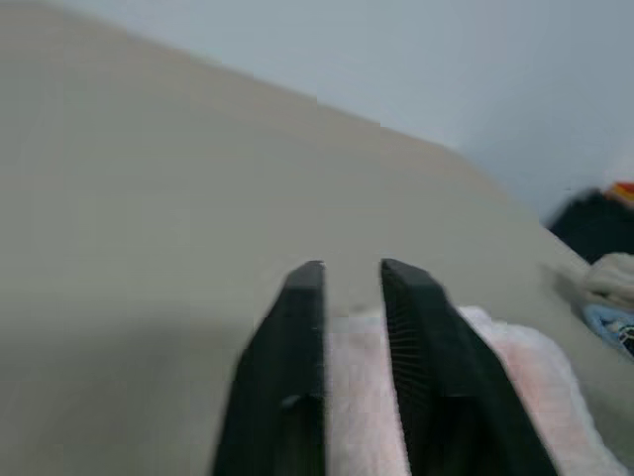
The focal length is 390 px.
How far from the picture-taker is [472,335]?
0.068 m

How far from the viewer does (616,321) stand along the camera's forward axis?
435mm

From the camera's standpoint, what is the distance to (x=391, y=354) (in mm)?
84

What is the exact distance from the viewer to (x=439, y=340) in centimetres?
6.6

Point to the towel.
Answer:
[515,367]

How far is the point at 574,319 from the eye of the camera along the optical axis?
0.449 meters

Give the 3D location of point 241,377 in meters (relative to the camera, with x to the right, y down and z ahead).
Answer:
(-0.012, 0.022, 0.063)

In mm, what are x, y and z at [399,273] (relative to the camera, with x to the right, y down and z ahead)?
(18, 7, 86)

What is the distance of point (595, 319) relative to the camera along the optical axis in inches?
17.51

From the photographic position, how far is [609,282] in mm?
447

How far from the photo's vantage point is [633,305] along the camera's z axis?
0.435 metres
